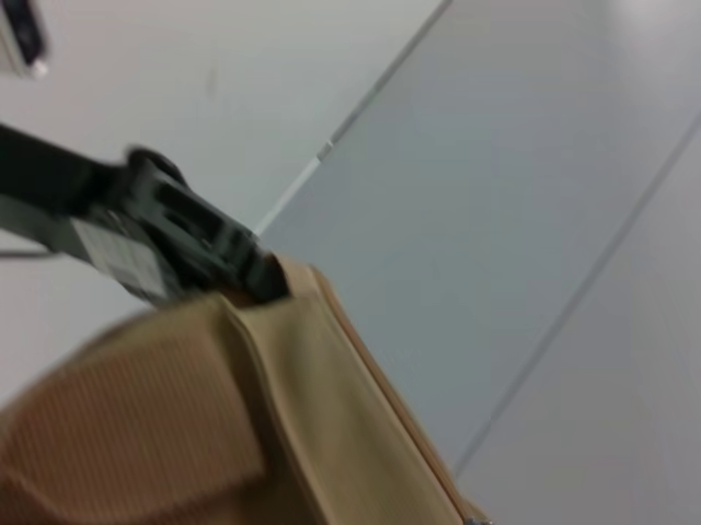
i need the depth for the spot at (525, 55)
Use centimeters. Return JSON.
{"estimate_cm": 72.2}
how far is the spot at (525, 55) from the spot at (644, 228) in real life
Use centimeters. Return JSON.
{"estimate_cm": 25.7}
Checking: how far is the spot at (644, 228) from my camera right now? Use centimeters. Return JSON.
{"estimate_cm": 56.8}
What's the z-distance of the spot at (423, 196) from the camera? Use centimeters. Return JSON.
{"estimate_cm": 70.2}
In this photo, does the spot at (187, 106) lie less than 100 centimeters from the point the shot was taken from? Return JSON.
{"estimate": true}
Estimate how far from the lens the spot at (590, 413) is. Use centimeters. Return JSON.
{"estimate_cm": 51.7}
